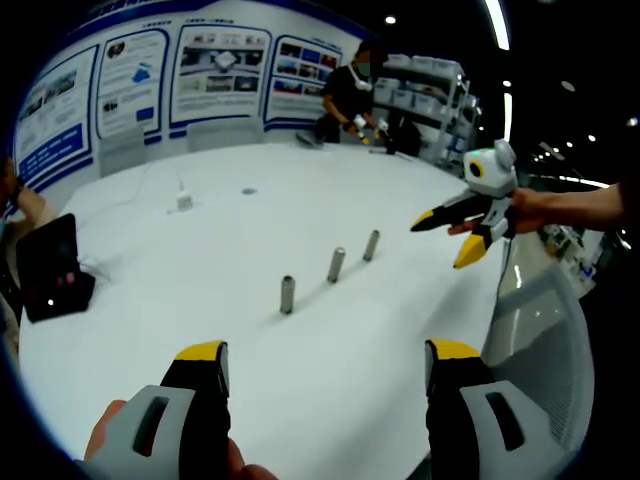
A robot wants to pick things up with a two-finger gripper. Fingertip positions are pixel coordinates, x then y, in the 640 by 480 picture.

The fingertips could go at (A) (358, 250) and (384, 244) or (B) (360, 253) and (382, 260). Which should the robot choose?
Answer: A

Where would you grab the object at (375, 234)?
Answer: [[358, 246], [384, 247]]

